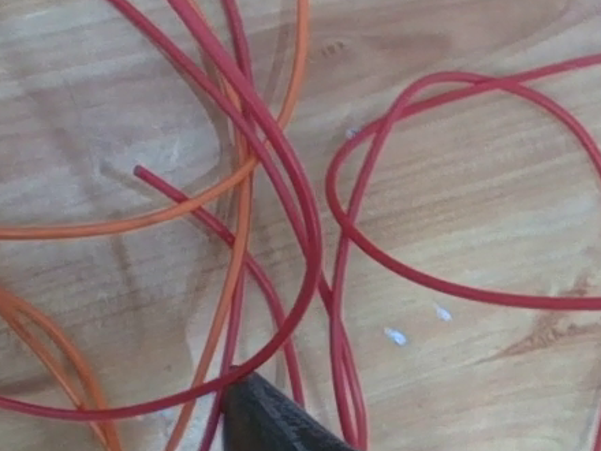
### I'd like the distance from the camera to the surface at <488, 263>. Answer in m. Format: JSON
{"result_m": 0.189}

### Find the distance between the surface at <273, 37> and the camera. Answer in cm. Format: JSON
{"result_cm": 16.5}

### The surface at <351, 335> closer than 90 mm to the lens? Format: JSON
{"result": false}

